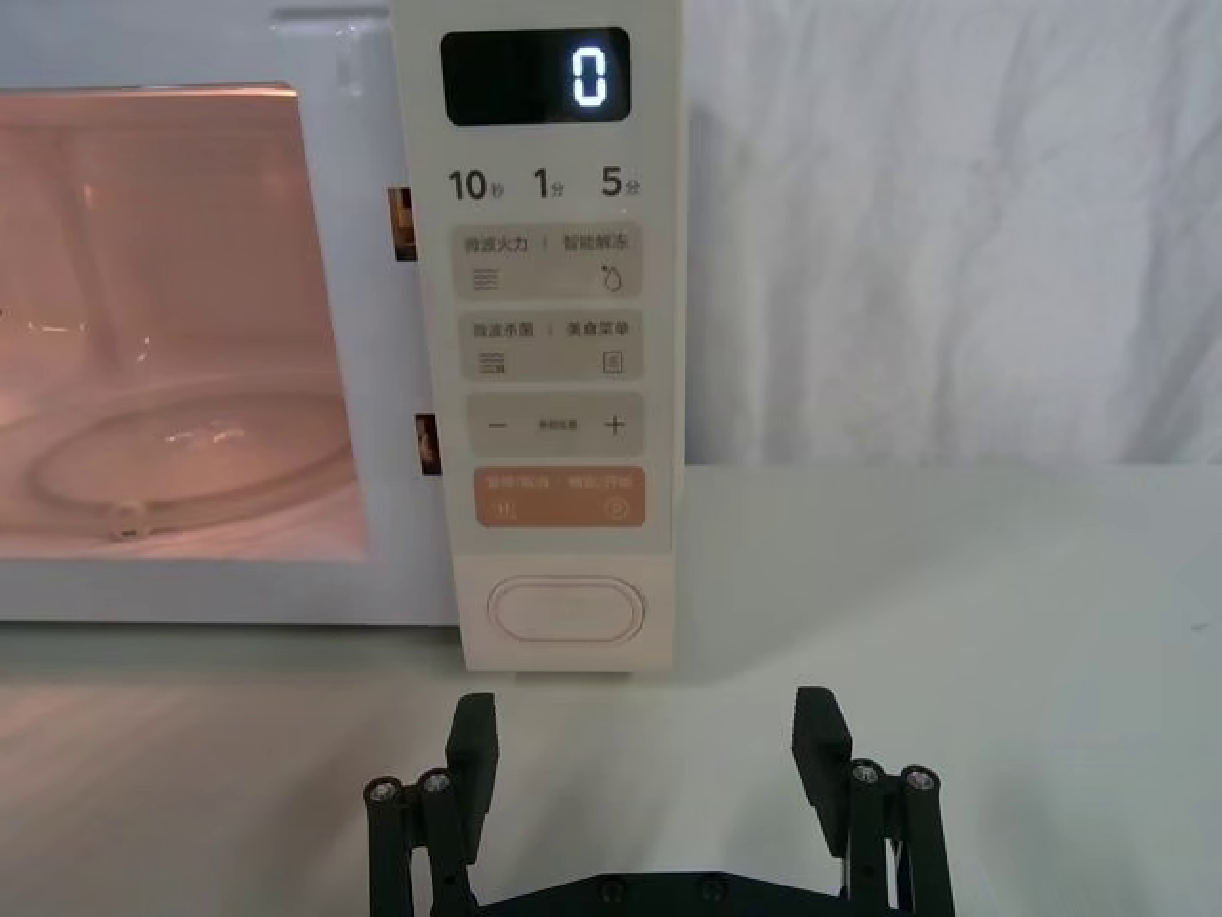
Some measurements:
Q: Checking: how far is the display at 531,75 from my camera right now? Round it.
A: 21 cm
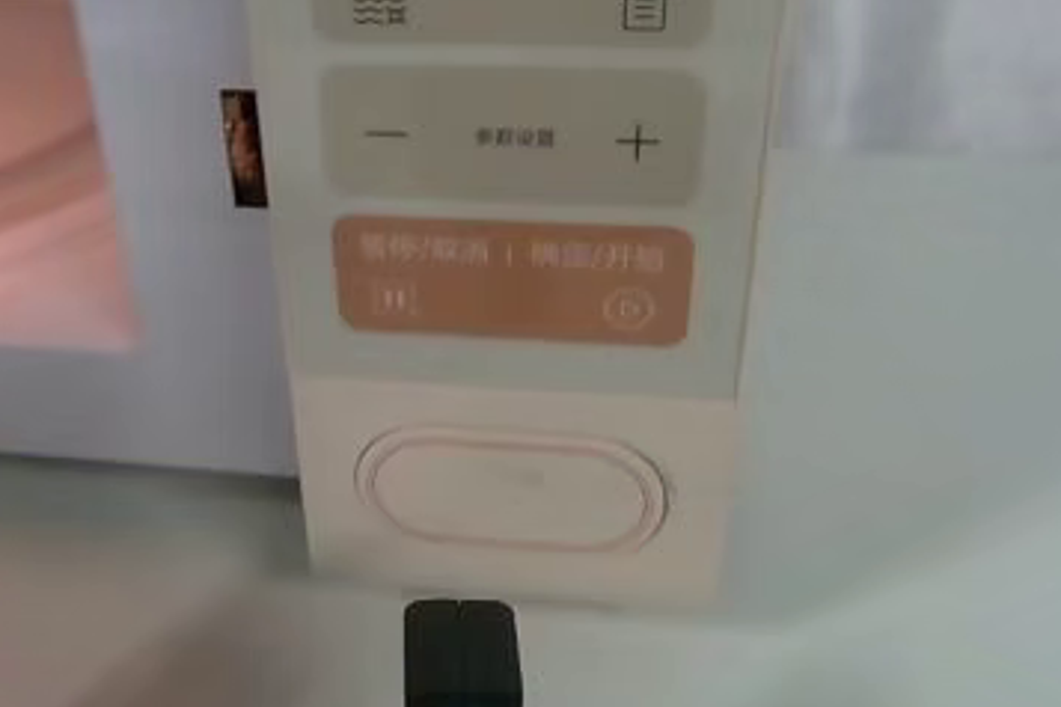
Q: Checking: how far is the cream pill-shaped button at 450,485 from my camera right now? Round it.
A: 22 cm
